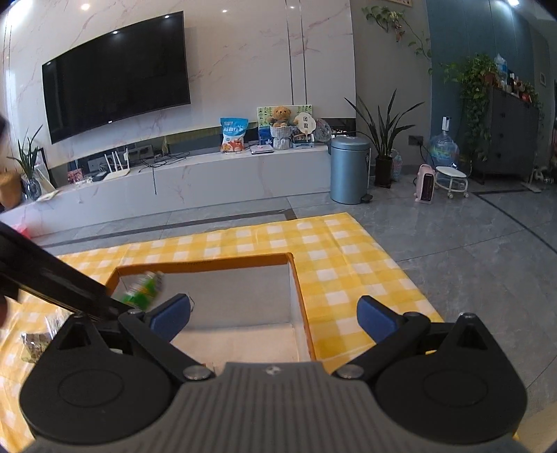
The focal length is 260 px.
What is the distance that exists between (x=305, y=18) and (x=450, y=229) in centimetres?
165.7

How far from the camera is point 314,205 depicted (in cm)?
156.6

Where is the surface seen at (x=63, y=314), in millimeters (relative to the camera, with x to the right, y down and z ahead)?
(-342, 128, 306)

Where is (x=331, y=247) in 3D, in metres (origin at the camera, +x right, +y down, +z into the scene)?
(0.103, 0.023, 0.465)

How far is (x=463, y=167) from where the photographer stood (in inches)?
62.96

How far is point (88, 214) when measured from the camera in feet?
5.082

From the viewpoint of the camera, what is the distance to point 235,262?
0.272 m

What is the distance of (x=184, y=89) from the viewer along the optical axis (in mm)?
1420

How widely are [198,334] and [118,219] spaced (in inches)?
65.66

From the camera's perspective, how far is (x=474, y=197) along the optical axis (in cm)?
155.9

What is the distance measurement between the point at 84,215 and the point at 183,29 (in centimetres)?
146.8

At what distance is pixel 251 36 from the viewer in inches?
54.08

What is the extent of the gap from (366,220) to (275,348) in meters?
1.199

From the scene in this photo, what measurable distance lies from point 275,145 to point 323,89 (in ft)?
1.803

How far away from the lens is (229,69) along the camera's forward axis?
1.477 metres

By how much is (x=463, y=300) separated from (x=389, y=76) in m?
1.704

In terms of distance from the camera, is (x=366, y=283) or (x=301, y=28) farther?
(x=301, y=28)

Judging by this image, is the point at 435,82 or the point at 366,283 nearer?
the point at 366,283

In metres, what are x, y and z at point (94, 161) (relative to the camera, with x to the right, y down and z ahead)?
(-1.393, -0.570, 1.615)

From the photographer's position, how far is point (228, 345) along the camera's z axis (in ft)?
0.961

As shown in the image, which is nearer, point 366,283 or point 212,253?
point 366,283

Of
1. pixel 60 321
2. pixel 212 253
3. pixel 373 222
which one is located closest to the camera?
pixel 60 321

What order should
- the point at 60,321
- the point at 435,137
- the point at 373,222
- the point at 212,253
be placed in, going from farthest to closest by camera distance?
the point at 435,137 → the point at 373,222 → the point at 212,253 → the point at 60,321
